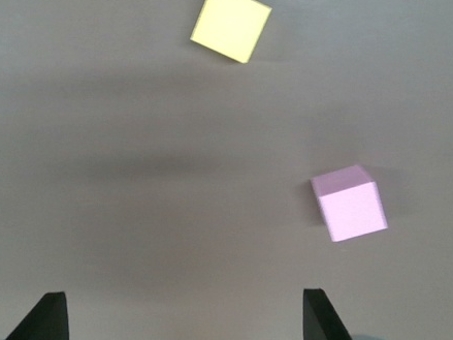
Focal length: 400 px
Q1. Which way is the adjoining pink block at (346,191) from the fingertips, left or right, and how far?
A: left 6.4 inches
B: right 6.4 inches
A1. B

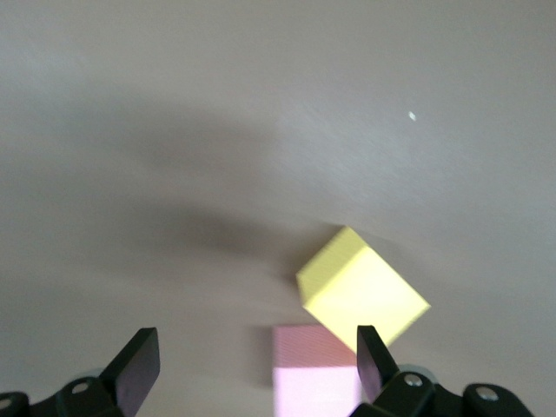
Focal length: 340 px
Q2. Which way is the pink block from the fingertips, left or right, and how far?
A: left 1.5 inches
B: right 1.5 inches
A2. B

